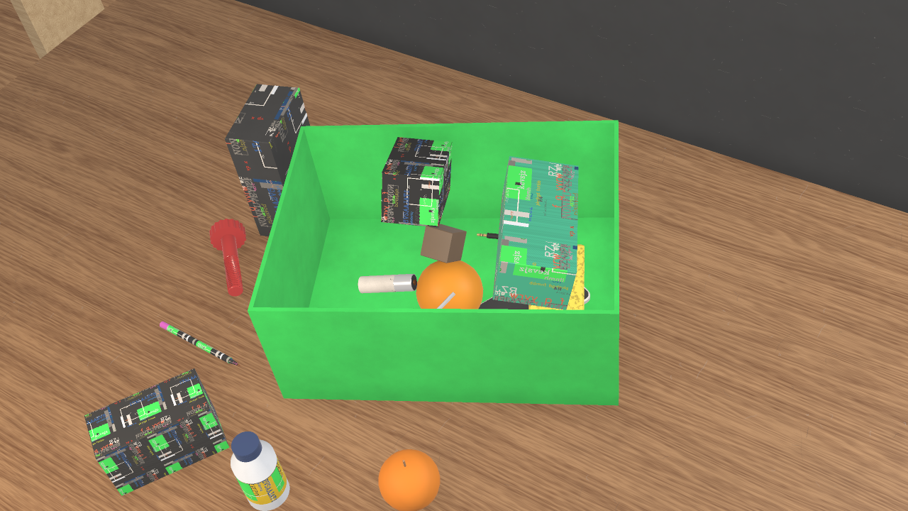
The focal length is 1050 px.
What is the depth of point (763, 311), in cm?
128.0
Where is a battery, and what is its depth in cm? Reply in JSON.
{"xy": [387, 283], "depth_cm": 127.6}
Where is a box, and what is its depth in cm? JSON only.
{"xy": [155, 432], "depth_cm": 116.2}
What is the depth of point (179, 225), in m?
1.494
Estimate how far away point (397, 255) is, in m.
1.405
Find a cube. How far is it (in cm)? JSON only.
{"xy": [443, 243], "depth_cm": 125.0}
